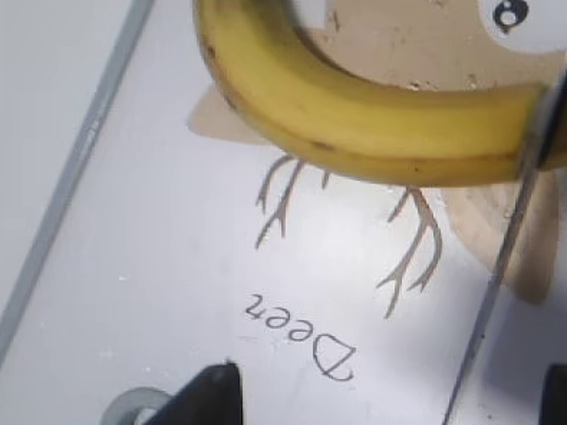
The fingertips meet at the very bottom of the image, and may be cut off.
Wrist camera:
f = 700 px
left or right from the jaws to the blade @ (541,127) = right
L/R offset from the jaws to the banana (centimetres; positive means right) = -0.6
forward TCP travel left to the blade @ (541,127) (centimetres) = 10.4
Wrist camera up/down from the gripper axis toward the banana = up
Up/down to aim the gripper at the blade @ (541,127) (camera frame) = up
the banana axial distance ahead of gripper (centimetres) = 11.1
